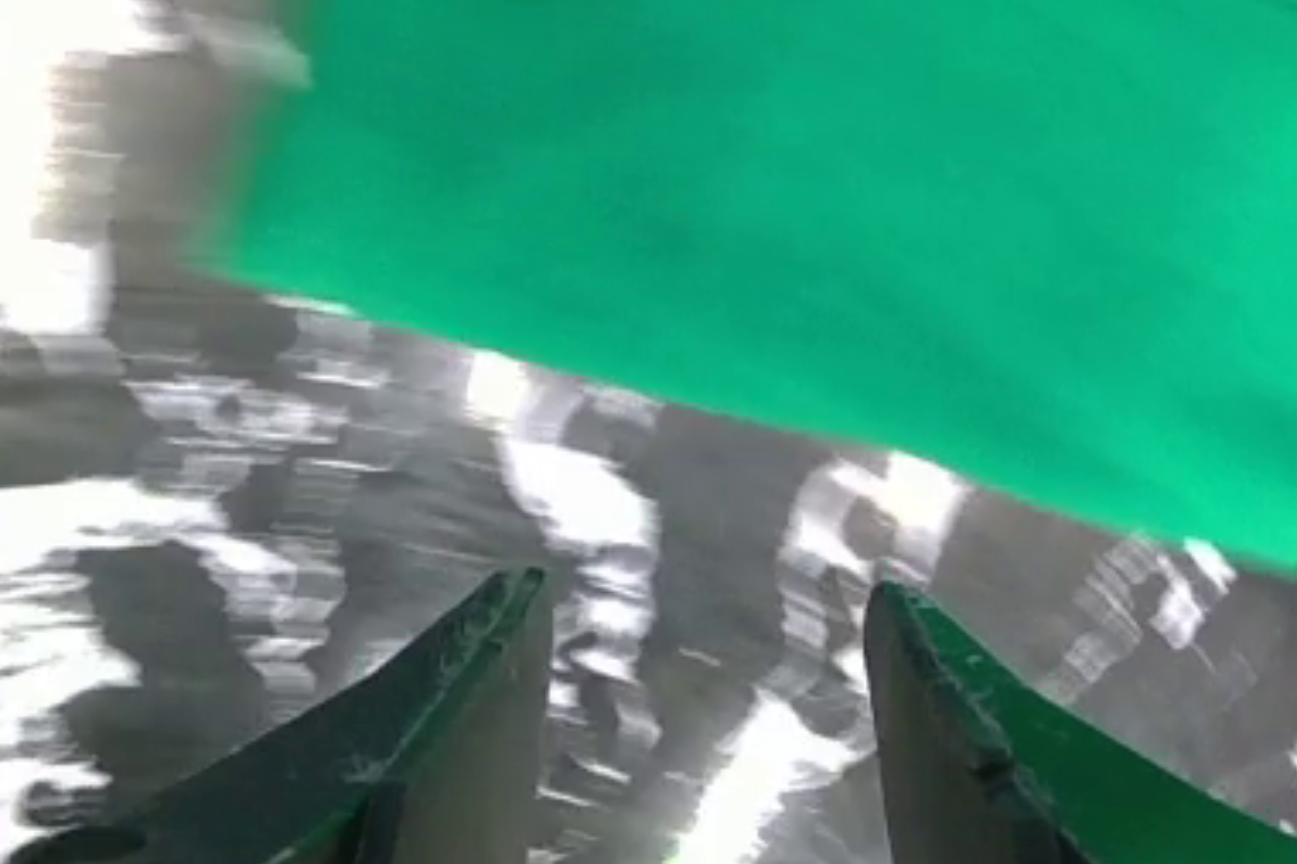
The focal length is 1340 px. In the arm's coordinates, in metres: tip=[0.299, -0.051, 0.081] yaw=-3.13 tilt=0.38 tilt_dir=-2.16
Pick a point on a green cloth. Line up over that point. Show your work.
Green cloth: at (1192, 73)
Going straight down, the gripper lands at: (616, 332)
Offset right in the picture: about 0.089 m
Offset up in the picture: about 0.037 m
Picture right, in the arm's axes = (cos(yaw), sin(yaw)) = (cos(-3.13), sin(-3.13)) = (-1.000, -0.012)
Picture up, in the arm's axes = (-sin(yaw), cos(yaw)) = (0.012, -1.000)
Move = offset right * picture right + offset up * picture up = 0.089 * (-1.000, -0.012) + 0.037 * (0.012, -1.000) = (-0.089, -0.038) m
New position = tip + move = (0.299, -0.051) + (-0.089, -0.038) = (0.210, -0.089) m
Distance to move = sqrt((-0.089)^2 + (-0.038)^2) = 0.097 m
Lined up before the move (within 0.02 m)? 0.097 >= 0.02, so no
